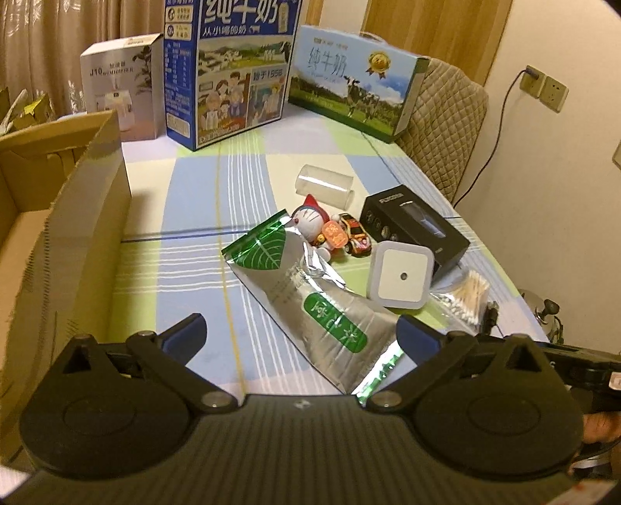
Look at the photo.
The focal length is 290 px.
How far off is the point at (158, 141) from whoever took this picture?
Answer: approximately 17.5 inches
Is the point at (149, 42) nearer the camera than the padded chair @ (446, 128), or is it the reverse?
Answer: the point at (149, 42)
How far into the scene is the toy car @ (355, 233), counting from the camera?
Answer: approximately 13.3 inches
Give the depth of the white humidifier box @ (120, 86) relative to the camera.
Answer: approximately 13.8 inches
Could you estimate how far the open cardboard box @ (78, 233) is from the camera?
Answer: approximately 6.7 inches
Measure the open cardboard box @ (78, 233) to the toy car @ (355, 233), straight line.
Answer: approximately 11.3 inches
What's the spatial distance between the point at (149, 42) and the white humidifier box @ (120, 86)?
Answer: approximately 3.4 inches
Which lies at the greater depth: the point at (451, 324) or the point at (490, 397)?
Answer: the point at (451, 324)
